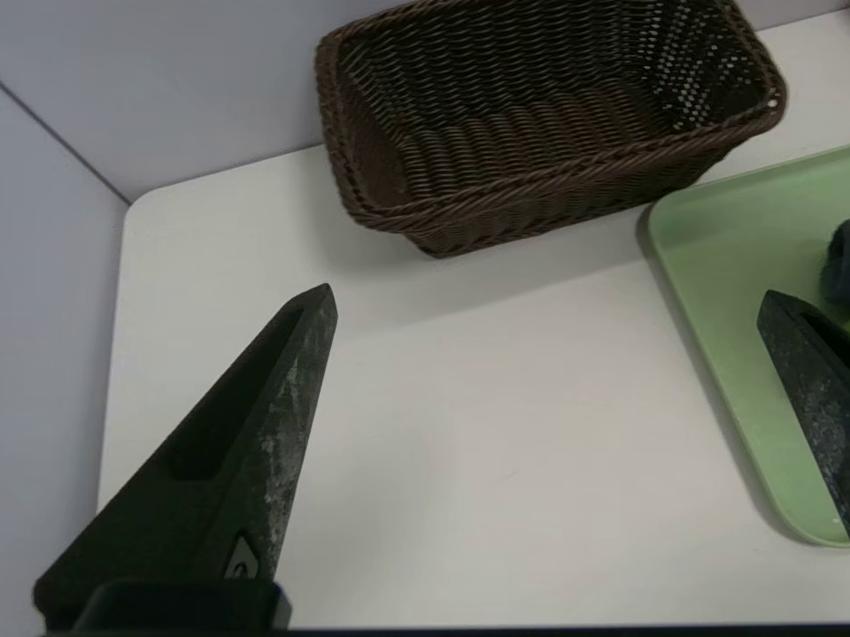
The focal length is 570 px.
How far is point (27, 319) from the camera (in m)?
0.383
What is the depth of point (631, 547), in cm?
34.0
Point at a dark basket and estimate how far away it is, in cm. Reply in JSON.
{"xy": [524, 113], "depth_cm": 50.1}
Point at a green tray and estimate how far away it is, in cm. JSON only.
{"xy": [740, 231], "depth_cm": 43.3}
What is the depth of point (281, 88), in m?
0.470
